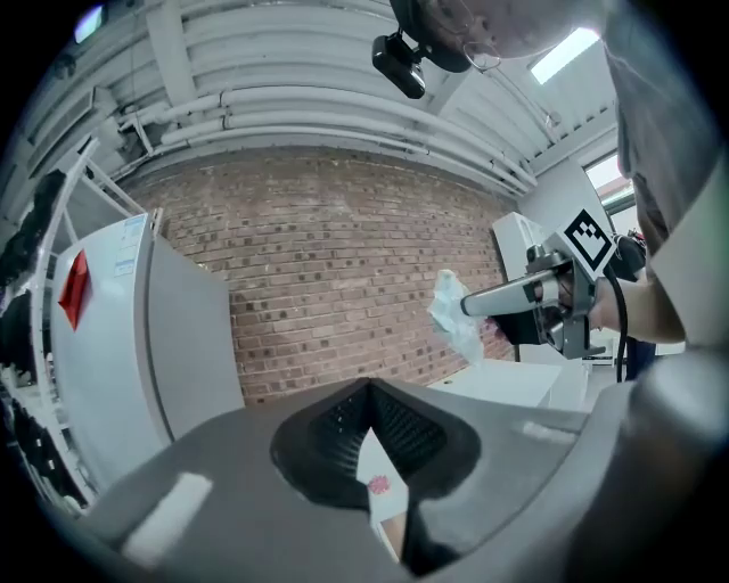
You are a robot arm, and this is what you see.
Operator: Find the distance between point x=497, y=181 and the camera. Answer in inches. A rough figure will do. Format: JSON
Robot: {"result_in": 60}
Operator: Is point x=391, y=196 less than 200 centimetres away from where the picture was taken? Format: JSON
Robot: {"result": true}
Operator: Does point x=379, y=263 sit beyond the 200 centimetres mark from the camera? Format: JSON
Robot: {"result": false}
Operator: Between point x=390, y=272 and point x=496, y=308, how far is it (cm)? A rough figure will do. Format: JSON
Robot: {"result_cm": 89}
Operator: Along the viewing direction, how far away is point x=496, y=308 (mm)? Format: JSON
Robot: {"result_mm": 145}
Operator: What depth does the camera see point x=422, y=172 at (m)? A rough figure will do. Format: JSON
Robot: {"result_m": 1.30}
